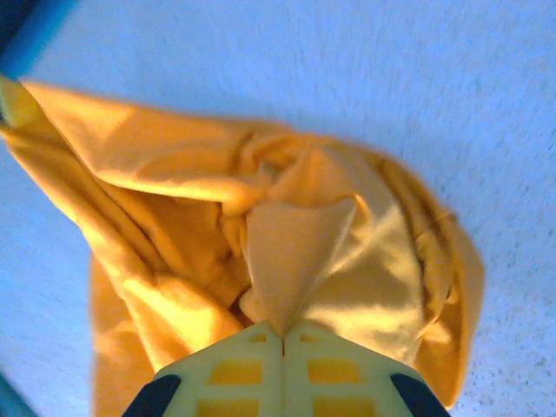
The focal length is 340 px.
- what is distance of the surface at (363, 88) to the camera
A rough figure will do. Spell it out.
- Three hundred twenty-four millimetres
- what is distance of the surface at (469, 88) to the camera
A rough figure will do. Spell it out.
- Two hundred ninety-two millimetres
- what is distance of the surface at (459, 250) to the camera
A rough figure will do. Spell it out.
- Two hundred forty-three millimetres
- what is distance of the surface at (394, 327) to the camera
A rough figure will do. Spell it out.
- Two hundred fifteen millimetres
